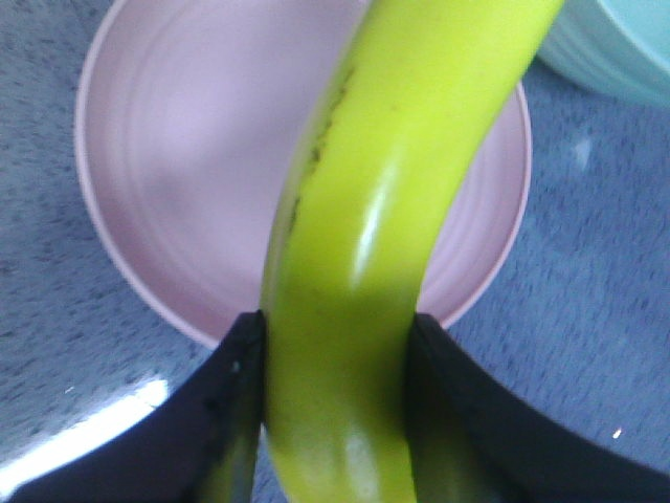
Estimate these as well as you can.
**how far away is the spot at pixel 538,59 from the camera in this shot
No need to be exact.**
Around 27 centimeters.

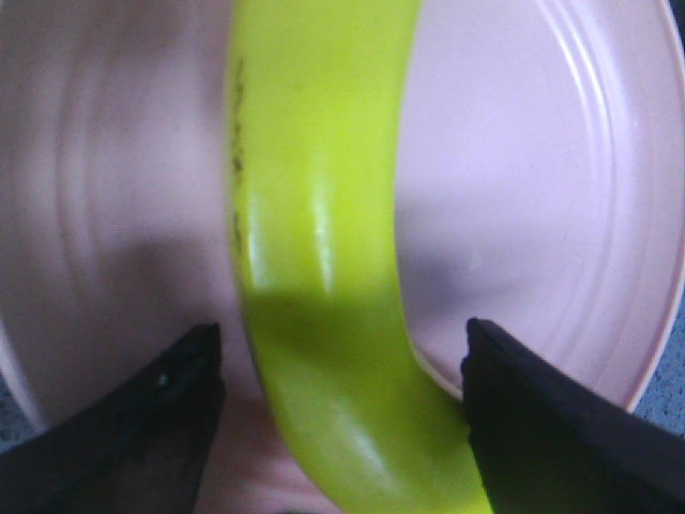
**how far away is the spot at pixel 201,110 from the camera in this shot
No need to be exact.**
Around 12 centimeters.

